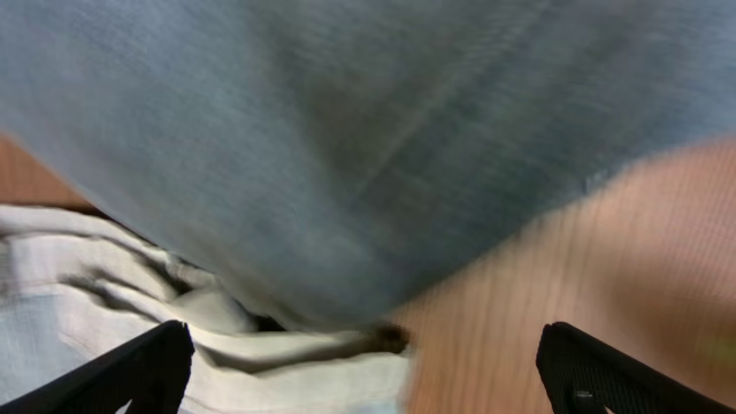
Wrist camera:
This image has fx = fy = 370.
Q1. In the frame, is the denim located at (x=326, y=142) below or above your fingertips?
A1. above

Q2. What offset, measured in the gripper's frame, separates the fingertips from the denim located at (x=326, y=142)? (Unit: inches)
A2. left by 0.8 in, up by 0.7 in and forward by 4.9 in

